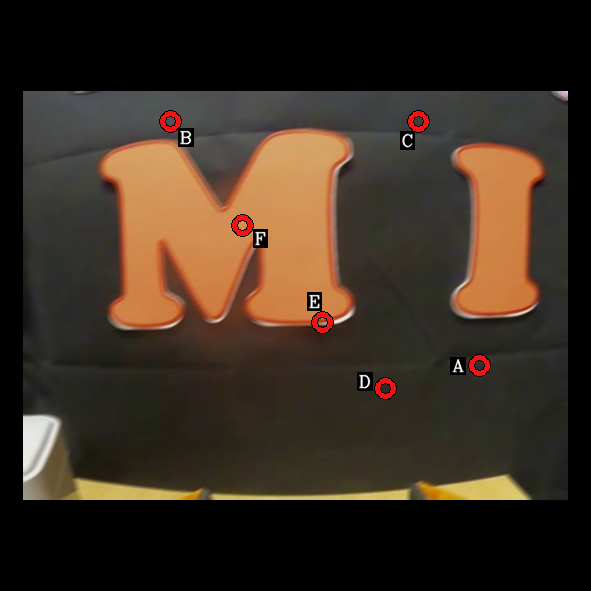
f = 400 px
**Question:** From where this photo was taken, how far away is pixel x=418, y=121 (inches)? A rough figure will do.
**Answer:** 21 inches

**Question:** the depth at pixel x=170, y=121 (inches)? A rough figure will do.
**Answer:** 21 inches

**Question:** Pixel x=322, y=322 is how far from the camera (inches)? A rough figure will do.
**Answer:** 22 inches

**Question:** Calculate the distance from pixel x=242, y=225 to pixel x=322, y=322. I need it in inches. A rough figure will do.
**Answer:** 8 inches

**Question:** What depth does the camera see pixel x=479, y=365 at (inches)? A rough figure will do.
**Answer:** 23 inches

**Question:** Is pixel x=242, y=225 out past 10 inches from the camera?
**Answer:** yep

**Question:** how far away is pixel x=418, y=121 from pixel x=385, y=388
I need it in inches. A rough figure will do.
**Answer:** 19 inches

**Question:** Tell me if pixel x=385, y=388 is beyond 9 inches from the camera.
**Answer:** yep

